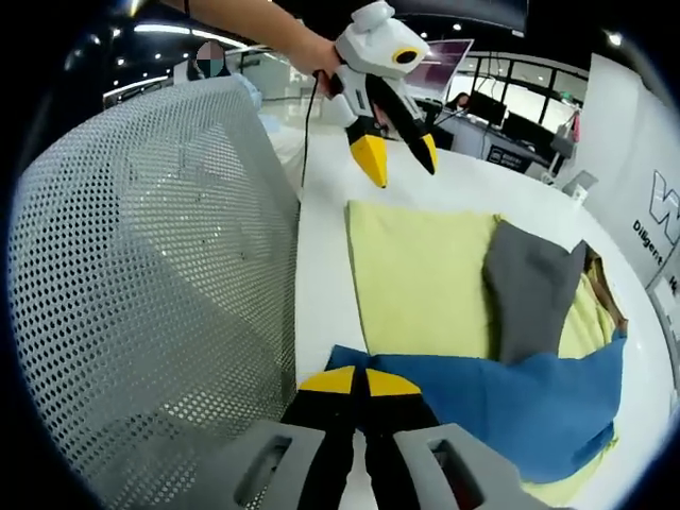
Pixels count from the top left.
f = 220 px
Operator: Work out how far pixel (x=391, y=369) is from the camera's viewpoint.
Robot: Close to 115 mm.
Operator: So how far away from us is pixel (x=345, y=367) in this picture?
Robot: Looks like 123 mm.
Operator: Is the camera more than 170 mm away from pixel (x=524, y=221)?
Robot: yes
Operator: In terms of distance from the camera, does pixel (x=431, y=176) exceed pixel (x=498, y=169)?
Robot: no
